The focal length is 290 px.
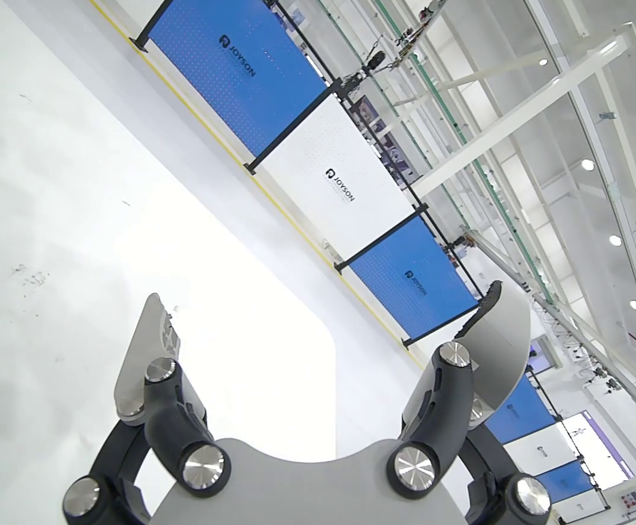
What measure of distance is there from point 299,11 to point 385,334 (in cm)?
428.8

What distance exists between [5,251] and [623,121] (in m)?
4.428

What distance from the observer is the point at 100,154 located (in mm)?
399

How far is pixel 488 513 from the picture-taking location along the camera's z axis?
6.4cm

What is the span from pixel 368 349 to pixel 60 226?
2.423 metres

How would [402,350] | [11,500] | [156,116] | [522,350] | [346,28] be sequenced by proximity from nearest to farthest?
[522,350], [11,500], [156,116], [402,350], [346,28]

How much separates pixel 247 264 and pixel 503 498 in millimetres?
498

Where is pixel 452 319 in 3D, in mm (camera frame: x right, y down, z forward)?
(1460, 655, 3200)

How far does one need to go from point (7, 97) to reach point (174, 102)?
235.0cm

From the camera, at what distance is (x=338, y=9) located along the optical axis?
3.842m

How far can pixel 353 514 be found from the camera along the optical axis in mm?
50

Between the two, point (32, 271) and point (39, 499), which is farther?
point (32, 271)

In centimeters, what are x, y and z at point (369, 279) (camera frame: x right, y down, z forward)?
(50.4, 19.3, 314.5)

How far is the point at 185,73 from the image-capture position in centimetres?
241.3

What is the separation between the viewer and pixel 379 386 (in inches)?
88.47

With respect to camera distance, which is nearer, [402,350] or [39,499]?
[39,499]

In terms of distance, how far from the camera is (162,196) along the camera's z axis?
454mm

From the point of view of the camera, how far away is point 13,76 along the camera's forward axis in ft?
1.177

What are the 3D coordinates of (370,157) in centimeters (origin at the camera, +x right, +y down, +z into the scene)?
(42.4, -92.6, 259.4)

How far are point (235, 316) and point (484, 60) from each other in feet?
16.610

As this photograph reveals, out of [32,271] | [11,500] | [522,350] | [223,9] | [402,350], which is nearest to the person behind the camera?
[522,350]

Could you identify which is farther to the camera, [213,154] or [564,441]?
[564,441]

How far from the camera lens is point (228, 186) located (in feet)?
7.303
